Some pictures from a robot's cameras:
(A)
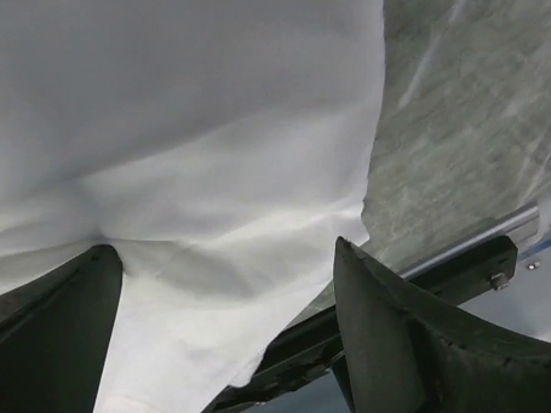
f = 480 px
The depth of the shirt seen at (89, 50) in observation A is ninety-five millimetres.
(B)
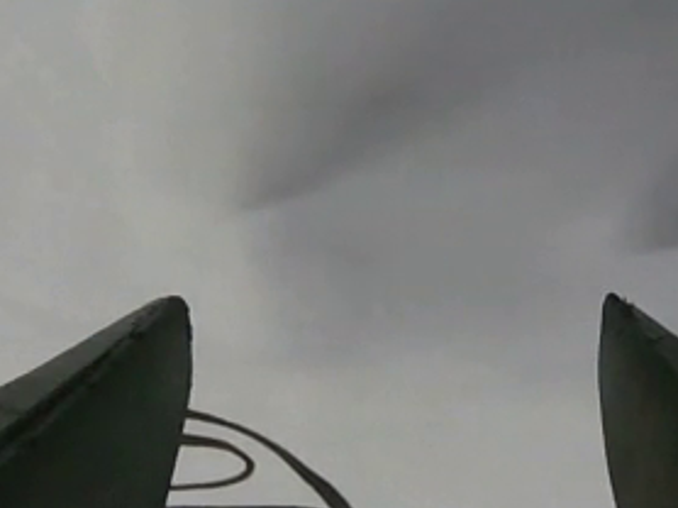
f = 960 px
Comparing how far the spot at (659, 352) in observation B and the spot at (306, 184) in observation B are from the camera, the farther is the spot at (306, 184) in observation B.
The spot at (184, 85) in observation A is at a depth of one hundred seven millimetres.
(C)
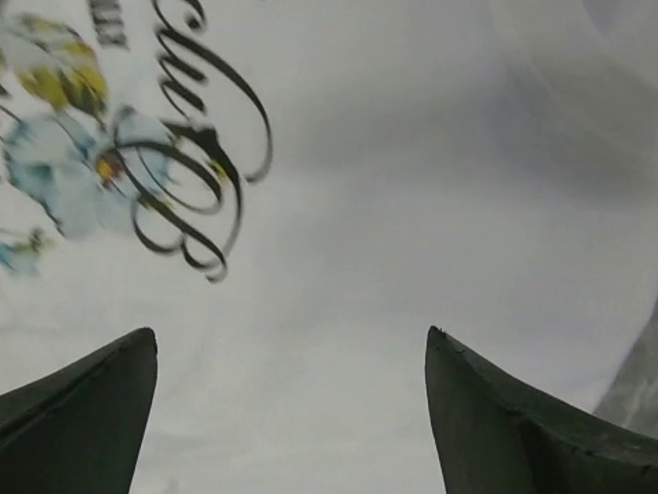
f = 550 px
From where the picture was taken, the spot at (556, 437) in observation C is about seventy-six millimetres away.
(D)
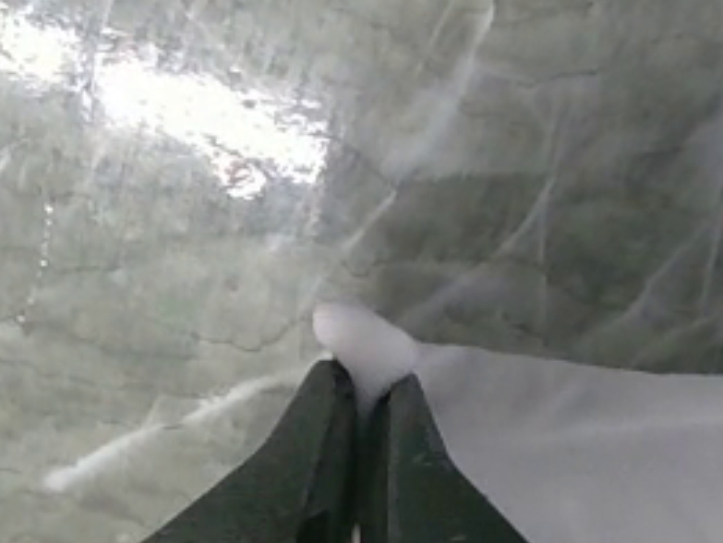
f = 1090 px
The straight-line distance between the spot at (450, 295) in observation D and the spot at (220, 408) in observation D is forty-two millimetres.
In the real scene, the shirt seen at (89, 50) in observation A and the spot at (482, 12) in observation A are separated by one hundred one millimetres, point to point.
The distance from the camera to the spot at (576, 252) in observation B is one hundred sixty-five millimetres.
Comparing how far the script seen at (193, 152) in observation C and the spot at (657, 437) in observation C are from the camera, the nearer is the script seen at (193, 152) in observation C.
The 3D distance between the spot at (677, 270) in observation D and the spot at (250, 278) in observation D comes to sixty-one millimetres.
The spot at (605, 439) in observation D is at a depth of one hundred sixty-two millimetres.
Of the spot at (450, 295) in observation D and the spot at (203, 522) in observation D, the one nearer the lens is the spot at (203, 522) in observation D.
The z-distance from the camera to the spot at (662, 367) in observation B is one hundred eight millimetres.
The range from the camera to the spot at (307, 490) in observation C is two hundred seventy-two millimetres.
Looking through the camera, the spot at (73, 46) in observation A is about ninety-three millimetres away.
